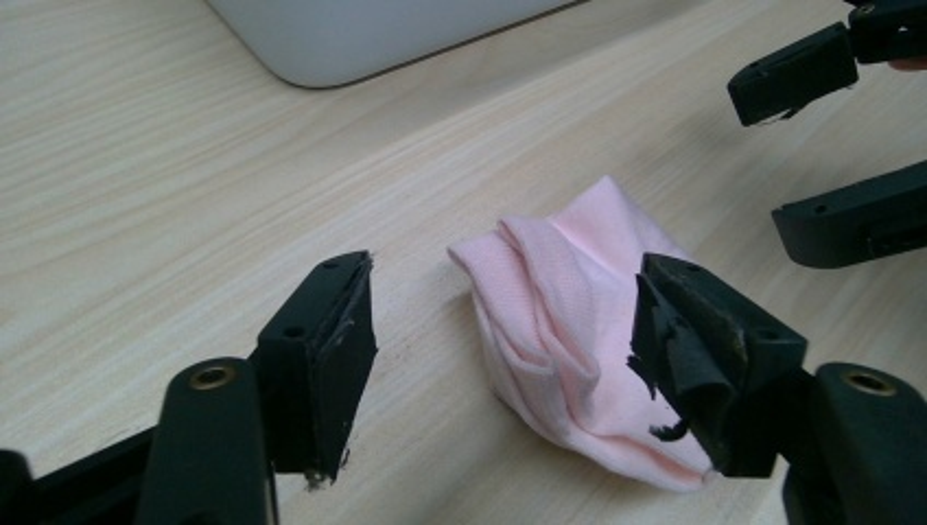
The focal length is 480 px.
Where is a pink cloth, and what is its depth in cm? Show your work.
Pixel: (552, 267)
Edges: (554, 214), (639, 477)
Size in the image = √((639 - 554)² + (477 - 214)²) = 276 px
Physical size ≈ 9.0 cm
Depth = focal length × physical size / size in the image = 480 × 9.0 / 276 = 15.7 cm
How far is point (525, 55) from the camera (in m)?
0.26
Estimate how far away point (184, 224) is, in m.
0.18
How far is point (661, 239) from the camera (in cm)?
17.3
